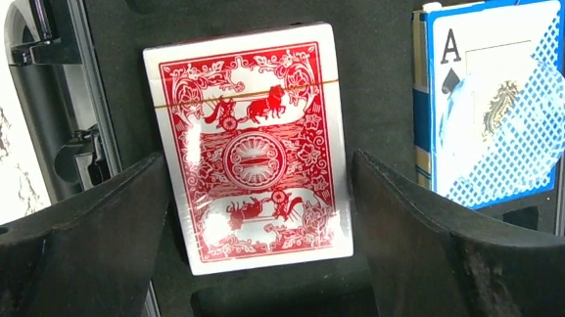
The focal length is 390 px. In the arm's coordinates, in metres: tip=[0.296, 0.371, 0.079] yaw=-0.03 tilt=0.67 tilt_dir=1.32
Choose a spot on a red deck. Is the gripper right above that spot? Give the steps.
Red deck: at (252, 148)
Spot straight below the gripper: (259, 161)
Gap right in the image ≈ -0.003 m
Gap up in the image ≈ 0.007 m
Image right, in the arm's axes = (cos(yaw), sin(yaw)) = (cos(-0.03), sin(-0.03)) = (1.000, -0.030)
Image up, in the arm's axes = (-sin(yaw), cos(yaw)) = (0.030, 1.000)
Move = gap right × image right + gap up × image up = -0.003 × (1.000, -0.030) + 0.007 × (0.030, 1.000) = (-0.003, 0.007) m
Goal = tip + move = (0.296, 0.371) + (-0.003, 0.007) = (0.293, 0.378) m
Length of the move = √((-0.003)² + 0.007²) = 0.008 m
Lined up (within 0.02 m)? 0.008 < 0.02, so yes
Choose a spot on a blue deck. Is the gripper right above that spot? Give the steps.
Blue deck: at (492, 109)
Spot straight below the gripper: (259, 161)
Gap right in the image ≈ 0.096 m
Gap up in the image ≈ 0.017 m
Image right, in the arm's axes = (cos(yaw), sin(yaw)) = (cos(-0.03), sin(-0.03)) = (1.000, -0.030)
Image up, in the arm's axes = (-sin(yaw), cos(yaw)) = (0.030, 1.000)
Move = gap right × image right + gap up × image up = 0.096 × (1.000, -0.030) + 0.017 × (0.030, 1.000) = (0.097, 0.014) m
Goal = tip + move = (0.296, 0.371) + (0.097, 0.014) = (0.393, 0.385) m
Length of the move = √(0.097² + 0.014²) = 0.098 m
Lined up (within 0.02 m)? 0.098 ≥ 0.02, so no
